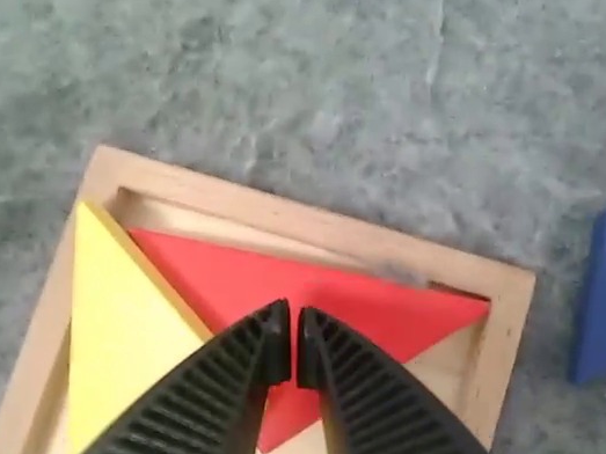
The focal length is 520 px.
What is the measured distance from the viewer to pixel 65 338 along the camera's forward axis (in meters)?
0.147

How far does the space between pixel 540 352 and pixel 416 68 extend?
87mm

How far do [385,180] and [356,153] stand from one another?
0.038 feet

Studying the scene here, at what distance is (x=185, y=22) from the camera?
163mm

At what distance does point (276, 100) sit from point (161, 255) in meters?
0.056

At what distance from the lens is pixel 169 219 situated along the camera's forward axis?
0.500 feet

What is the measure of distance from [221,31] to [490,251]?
103 millimetres

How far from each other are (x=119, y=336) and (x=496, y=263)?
10.1 centimetres

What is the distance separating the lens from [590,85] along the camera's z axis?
5.88 inches

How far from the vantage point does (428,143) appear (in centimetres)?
15.1

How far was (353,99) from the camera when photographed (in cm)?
15.5

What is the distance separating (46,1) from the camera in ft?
0.551

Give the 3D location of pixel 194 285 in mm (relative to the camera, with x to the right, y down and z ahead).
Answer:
(-29, 16, 143)

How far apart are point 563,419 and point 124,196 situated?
13.5 centimetres

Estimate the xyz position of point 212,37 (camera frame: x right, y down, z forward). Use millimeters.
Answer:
(-27, -58, 161)

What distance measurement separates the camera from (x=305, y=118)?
155mm

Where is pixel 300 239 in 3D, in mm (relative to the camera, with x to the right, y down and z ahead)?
(-1, 3, 143)

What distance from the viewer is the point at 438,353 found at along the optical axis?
140 mm
